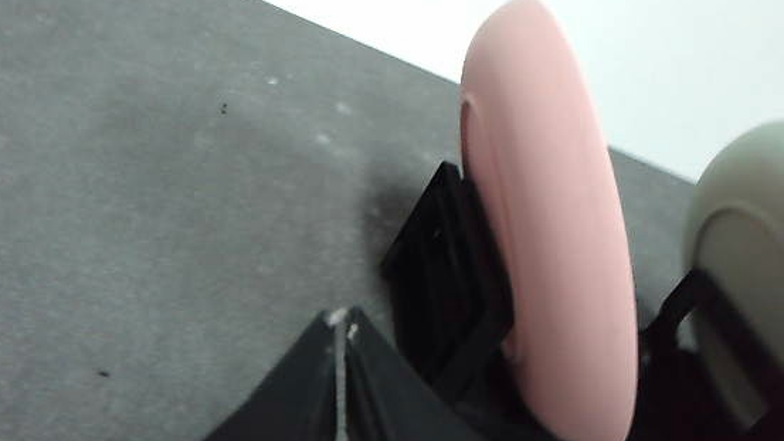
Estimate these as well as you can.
**Question:** how far ahead along the gripper direction is the pink plate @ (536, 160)
[cm]
**Answer:** 9.9 cm

**Question:** how far is the pink plate off the gripper centerline, left or right? [cm]
**Answer:** right: 6.5 cm

